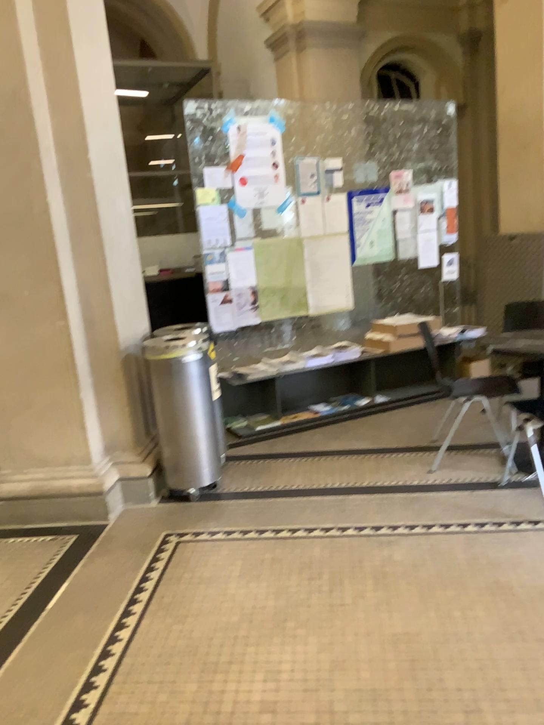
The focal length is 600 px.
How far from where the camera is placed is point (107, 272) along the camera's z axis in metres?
3.31

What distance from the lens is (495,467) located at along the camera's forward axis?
3.48 metres

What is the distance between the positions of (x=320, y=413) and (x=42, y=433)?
211cm

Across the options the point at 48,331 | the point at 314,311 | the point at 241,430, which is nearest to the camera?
the point at 48,331

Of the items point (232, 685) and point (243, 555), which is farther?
point (243, 555)

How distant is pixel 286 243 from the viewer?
4.70m

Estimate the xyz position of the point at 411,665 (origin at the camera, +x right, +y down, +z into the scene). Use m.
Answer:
(0.45, 0.99, 1.96)

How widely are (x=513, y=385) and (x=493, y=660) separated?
5.62 ft

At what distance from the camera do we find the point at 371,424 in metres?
4.36

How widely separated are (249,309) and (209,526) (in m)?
2.05

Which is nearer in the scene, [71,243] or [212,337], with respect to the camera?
[71,243]

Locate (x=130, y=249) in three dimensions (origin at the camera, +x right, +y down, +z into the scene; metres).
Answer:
(-0.84, -0.66, 3.56)

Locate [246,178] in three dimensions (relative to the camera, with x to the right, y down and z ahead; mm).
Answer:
(-198, -1356, 4480)

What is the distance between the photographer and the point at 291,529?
294 centimetres

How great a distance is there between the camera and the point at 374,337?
4.89 m

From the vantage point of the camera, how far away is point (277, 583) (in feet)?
8.14

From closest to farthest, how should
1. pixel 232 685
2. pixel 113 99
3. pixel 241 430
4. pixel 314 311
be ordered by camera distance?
1. pixel 232 685
2. pixel 113 99
3. pixel 241 430
4. pixel 314 311

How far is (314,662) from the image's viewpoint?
2006 millimetres

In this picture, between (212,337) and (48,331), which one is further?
(212,337)

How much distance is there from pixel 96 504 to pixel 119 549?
1.38 feet

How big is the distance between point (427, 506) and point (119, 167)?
8.39ft

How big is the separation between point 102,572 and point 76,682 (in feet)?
2.33

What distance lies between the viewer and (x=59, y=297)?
3121mm
